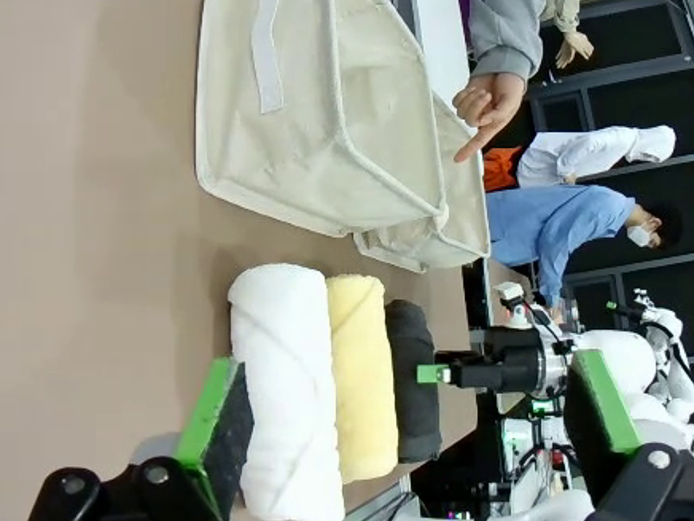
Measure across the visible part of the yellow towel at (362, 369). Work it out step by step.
Real size ≈ 20.8 cm
Edges: (356, 277), (370, 478)
Size in pixels = √((370 − 356)² + (478 − 277)²) = 201 px
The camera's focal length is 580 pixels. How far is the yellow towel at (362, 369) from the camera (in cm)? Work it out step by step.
Depth = focal length × real size ÷ size in pixels = 580 × 20.8 ÷ 201 = 60.0 cm
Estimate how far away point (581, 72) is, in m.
4.284
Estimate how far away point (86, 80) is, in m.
0.353
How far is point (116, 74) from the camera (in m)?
0.384
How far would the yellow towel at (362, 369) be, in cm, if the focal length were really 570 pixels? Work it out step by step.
Depth = focal length × real size ÷ size in pixels = 570 × 20.8 ÷ 201 = 59.0 cm
